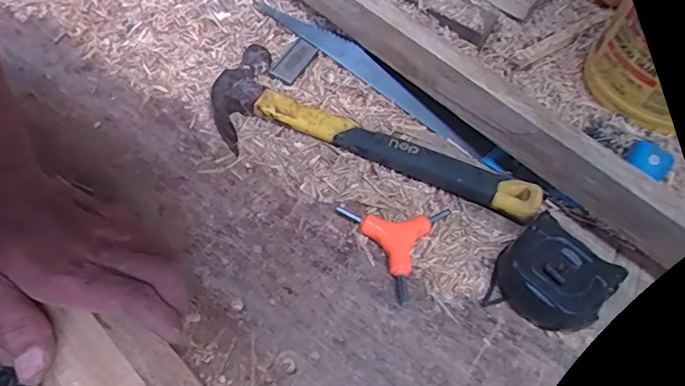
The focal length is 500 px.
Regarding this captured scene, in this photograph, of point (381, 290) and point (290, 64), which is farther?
point (290, 64)

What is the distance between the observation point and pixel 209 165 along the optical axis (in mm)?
466

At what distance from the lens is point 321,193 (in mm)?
459

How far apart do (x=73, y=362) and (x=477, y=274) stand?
12.24 inches

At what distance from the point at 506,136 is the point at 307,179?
19.6 cm

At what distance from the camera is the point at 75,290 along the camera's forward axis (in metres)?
0.301

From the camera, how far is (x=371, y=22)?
0.517 metres

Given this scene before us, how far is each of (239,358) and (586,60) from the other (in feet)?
1.845

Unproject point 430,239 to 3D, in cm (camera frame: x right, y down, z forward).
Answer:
(7.8, 4.1, 44.1)

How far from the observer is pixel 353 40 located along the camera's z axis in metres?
0.551

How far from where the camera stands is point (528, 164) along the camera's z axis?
0.489m

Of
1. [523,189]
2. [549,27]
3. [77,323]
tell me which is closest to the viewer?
[77,323]

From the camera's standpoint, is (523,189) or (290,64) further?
(290,64)

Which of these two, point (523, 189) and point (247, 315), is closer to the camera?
point (247, 315)

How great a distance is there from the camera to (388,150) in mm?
477

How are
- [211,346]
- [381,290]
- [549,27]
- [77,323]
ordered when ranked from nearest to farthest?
1. [77,323]
2. [211,346]
3. [381,290]
4. [549,27]

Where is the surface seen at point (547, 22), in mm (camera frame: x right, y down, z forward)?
(286, -238, 698)

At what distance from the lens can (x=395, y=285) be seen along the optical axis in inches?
16.43

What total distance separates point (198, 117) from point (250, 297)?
19.9cm

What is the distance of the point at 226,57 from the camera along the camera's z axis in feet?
1.768

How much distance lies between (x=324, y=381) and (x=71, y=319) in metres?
0.178

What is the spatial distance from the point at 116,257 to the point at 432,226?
0.845 feet

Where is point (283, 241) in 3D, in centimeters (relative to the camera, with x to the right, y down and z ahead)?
(-5.1, 4.2, 43.1)
